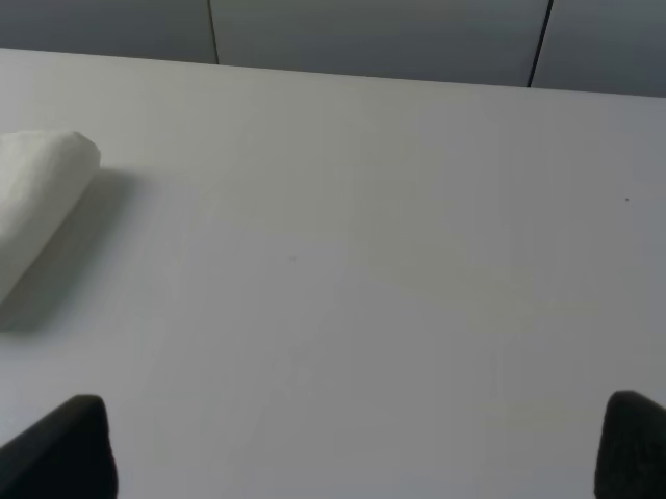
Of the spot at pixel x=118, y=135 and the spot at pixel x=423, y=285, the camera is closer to the spot at pixel x=423, y=285.
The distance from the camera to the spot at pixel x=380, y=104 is 59.8 centimetres.
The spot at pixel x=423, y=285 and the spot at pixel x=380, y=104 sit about 21.4 centimetres from each other.
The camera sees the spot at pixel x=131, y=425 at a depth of 38.6 centimetres.
